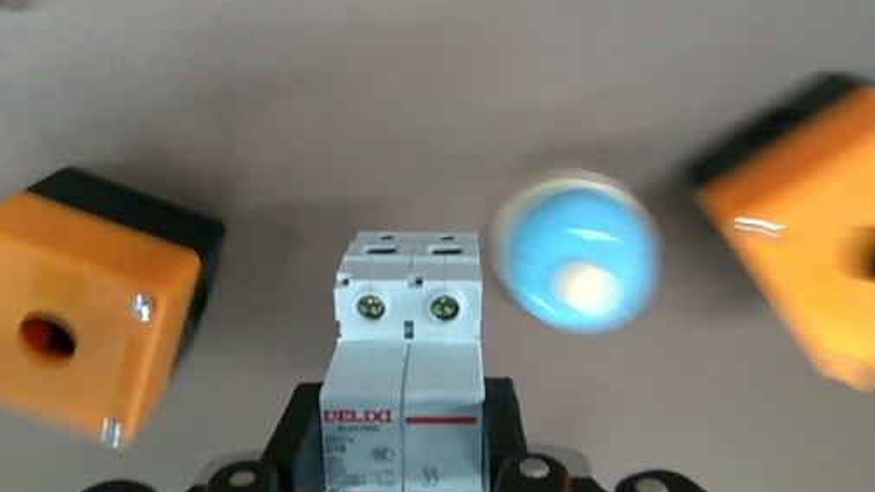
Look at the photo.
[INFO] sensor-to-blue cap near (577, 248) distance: 25 cm
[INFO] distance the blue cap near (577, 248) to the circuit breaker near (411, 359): 11 cm
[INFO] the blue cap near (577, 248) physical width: 7 cm
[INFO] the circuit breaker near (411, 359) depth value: 16 cm
